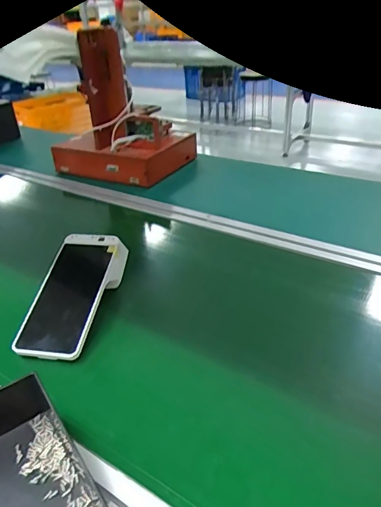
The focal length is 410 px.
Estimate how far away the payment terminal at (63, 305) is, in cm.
52.9
